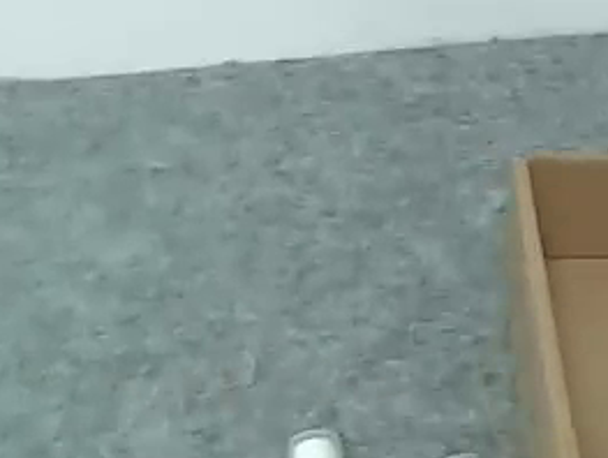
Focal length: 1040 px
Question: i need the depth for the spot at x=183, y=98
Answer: 53.9 cm

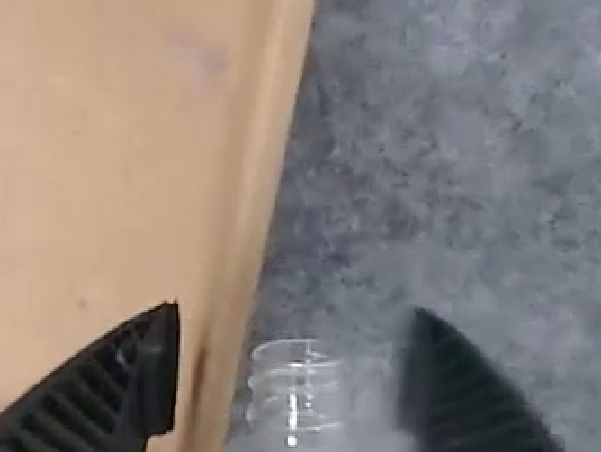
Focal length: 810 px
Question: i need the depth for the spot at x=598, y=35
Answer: 18.4 cm

